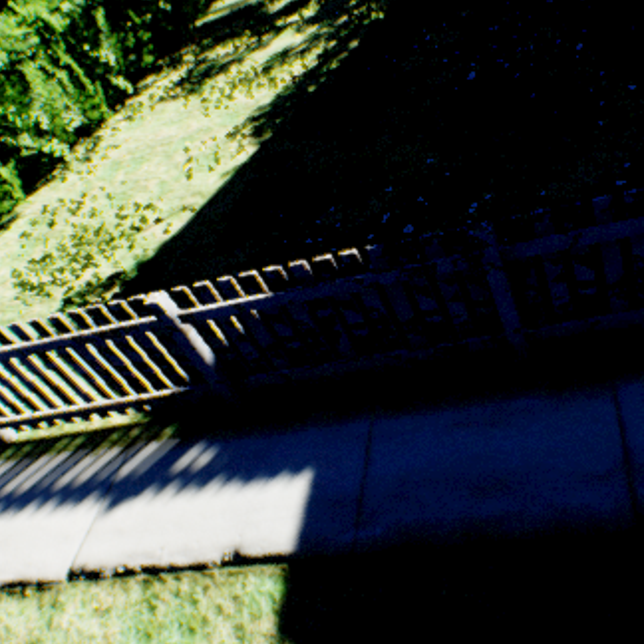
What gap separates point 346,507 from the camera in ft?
14.4

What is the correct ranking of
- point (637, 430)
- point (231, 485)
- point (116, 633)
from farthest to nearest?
point (231, 485), point (116, 633), point (637, 430)

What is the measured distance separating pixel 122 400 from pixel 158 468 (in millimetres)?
831

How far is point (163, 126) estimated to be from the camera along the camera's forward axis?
12339 millimetres

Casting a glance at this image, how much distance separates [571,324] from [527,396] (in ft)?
2.02

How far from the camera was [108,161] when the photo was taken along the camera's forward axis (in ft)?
39.3

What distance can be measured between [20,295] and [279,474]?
5612 millimetres

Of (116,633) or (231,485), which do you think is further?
(231,485)

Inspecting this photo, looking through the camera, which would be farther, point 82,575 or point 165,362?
point 165,362

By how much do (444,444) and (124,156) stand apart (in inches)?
370

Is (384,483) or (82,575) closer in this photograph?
(384,483)

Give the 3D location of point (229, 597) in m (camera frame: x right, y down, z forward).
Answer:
(-0.54, 1.74, 4.33)

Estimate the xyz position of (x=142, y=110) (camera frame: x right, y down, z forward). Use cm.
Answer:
(-353, -435, 1364)

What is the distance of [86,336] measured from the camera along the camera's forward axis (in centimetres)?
547

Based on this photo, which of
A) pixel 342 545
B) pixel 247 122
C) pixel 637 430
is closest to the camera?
pixel 637 430

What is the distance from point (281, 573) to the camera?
14.0ft

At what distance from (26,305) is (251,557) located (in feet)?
18.8

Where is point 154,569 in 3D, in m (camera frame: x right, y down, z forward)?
(-1.10, 1.70, 4.77)

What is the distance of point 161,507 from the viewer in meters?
5.17

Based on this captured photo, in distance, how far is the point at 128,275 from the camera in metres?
8.44

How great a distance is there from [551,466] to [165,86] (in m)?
12.6

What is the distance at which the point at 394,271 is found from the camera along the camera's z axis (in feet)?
14.3

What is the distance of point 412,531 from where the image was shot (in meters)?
4.05
